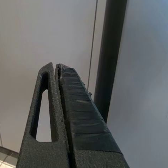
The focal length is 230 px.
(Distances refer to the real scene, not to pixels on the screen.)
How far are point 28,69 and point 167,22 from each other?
0.365 m

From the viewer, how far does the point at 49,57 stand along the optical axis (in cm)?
57.9

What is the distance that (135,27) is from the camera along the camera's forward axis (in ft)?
1.374

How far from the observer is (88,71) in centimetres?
57.5

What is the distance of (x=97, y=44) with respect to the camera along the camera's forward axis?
535 mm

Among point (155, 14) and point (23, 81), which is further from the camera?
point (23, 81)

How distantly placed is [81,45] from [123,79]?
0.445 ft

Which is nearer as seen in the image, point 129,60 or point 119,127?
point 129,60

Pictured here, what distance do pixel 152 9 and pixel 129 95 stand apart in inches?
6.92

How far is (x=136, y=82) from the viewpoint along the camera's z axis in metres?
0.471

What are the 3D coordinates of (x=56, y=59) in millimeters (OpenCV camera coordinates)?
(-73, -64, 578)

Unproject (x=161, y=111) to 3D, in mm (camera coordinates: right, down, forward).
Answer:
(149, 54, 486)

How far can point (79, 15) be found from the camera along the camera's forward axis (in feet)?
1.660

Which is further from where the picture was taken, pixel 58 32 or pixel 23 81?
pixel 23 81

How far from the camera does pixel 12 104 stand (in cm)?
70.1

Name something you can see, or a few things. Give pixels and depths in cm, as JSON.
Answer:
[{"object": "closed cabinet doors", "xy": [38, 47], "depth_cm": 57.2}]

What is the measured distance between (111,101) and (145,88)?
8.0cm

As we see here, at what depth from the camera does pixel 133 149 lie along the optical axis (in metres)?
0.558
